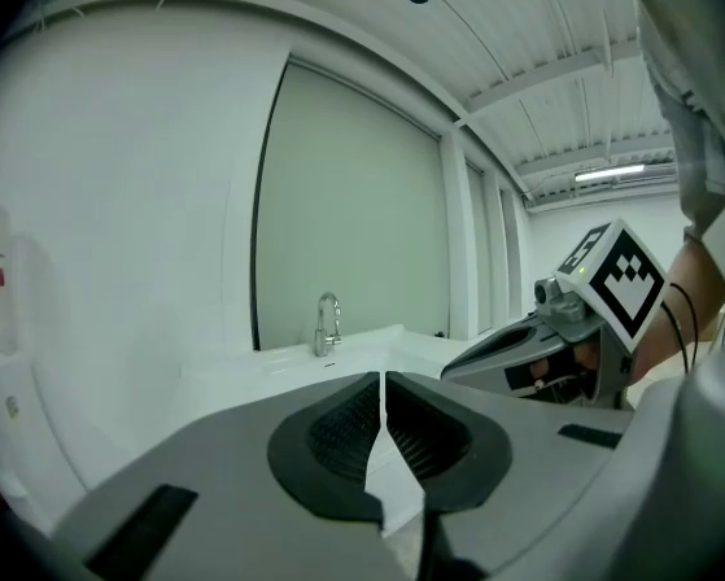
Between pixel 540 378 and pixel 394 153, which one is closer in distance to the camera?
pixel 540 378

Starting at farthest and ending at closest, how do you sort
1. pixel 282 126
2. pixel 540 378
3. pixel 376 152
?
pixel 376 152 → pixel 282 126 → pixel 540 378

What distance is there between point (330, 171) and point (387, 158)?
51.8 cm

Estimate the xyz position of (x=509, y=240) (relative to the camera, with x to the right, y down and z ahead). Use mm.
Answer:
(2374, -804, 2616)

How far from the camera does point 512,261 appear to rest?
2.592 metres

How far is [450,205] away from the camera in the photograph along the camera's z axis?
1629 mm

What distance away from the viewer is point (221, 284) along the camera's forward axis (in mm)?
627

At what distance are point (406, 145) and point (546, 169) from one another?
100.51 inches

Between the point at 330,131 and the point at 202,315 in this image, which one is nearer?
the point at 202,315

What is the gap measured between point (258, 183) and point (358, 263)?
2.204ft

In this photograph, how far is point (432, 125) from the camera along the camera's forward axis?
4.762 ft

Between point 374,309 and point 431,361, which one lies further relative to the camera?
point 374,309

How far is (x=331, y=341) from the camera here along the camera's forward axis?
79.6 centimetres

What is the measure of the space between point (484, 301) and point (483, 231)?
88.1 cm

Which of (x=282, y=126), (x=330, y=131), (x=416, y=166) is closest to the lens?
(x=282, y=126)

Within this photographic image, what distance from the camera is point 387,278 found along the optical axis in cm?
125.3

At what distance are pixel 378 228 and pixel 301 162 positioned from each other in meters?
0.597

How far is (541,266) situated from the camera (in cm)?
316.8

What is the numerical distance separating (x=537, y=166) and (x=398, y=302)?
3.229 m

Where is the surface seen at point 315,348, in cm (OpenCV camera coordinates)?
(-19.2, 23.6, 78.4)

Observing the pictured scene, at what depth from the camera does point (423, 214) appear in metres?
1.466

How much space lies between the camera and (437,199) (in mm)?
1593

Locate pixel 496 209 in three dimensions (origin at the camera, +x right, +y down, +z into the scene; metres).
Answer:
(1.736, -1.062, 2.095)
